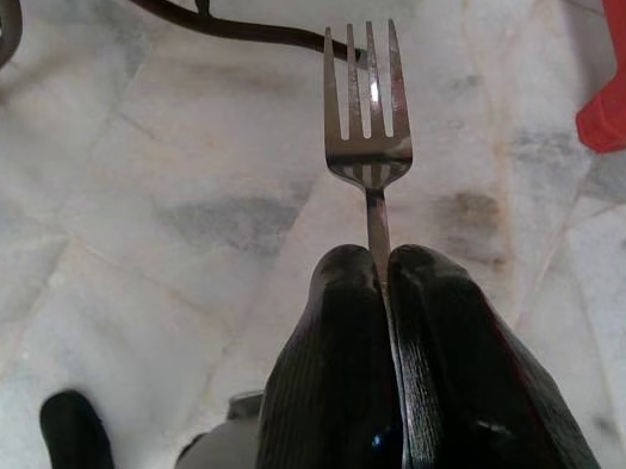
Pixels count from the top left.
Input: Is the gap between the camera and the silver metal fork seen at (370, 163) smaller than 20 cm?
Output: yes
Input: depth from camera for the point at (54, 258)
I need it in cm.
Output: 65.2 cm
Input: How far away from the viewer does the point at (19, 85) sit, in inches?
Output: 27.6 in
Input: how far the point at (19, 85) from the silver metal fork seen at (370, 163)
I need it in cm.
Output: 75.6 cm
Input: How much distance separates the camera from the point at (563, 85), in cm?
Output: 65.2 cm
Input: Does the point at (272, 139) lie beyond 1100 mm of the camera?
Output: no
